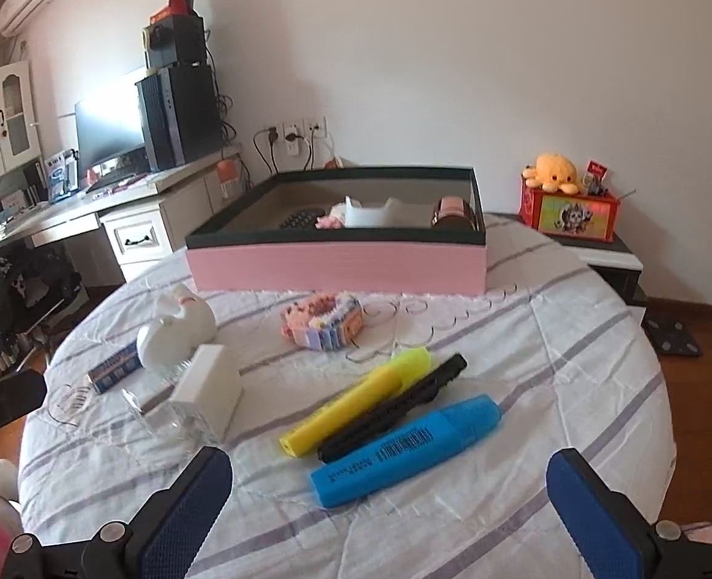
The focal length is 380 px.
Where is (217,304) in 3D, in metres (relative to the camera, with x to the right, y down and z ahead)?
(-0.131, 0.011, 0.340)

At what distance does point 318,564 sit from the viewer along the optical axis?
0.130 m

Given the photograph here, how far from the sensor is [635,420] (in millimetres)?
169

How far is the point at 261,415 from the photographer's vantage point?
8.51 inches

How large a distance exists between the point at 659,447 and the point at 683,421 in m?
1.199

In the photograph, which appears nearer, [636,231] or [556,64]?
[556,64]

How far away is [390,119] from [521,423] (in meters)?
1.314

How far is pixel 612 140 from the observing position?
1108 mm

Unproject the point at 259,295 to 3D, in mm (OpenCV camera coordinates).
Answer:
(-90, 4, 345)

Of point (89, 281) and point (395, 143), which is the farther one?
point (89, 281)

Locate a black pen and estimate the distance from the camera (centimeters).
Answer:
[393,407], 19.3 centimeters

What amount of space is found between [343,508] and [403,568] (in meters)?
0.042

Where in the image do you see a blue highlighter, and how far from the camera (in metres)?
[406,443], 0.170 metres

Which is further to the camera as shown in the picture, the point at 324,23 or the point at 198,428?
the point at 324,23

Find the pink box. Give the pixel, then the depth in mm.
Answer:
(338, 269), 323 mm

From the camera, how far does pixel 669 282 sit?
4.248ft

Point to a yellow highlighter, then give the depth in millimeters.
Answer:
(357,401), 196 millimeters

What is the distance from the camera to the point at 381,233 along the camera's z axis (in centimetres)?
29.9

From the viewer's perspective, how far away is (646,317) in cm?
132.2

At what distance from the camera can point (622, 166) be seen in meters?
1.140

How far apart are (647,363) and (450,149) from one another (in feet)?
4.067
